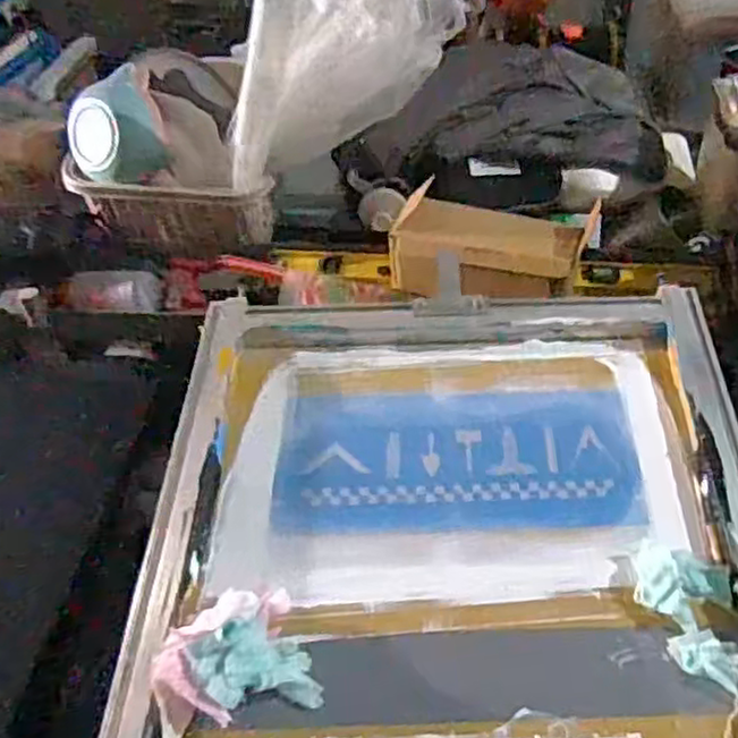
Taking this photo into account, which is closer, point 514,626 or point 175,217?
point 514,626

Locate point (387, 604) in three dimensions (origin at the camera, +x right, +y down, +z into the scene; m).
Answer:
(0.016, 0.201, 0.671)

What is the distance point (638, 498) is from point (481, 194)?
54.9 cm

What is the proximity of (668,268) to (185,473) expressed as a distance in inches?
26.88

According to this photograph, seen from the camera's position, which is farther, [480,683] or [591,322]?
[591,322]

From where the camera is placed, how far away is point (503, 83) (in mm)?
1086

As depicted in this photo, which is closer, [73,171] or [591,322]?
[591,322]

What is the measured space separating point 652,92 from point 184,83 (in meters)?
0.779

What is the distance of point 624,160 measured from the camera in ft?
3.434

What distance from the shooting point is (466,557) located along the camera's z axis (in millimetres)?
687

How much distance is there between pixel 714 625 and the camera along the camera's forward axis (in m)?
0.613

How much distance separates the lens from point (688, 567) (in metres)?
0.643

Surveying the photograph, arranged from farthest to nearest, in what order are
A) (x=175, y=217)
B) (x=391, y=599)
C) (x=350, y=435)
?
(x=175, y=217) → (x=350, y=435) → (x=391, y=599)

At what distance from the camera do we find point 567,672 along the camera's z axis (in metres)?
0.609

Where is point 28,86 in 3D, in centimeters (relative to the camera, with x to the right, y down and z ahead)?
(-61.5, -51.5, 147.9)

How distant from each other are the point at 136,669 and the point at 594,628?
36.1 centimetres

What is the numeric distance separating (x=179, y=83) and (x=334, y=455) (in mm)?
612

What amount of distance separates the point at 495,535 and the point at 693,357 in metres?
0.280

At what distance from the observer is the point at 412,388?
2.623ft

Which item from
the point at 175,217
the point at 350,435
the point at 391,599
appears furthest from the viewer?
the point at 175,217

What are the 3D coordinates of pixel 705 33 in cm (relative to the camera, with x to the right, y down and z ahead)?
(53.9, -53.9, 119.5)

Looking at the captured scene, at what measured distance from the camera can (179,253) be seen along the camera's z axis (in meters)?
1.092

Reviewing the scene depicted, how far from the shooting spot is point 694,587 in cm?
63.3
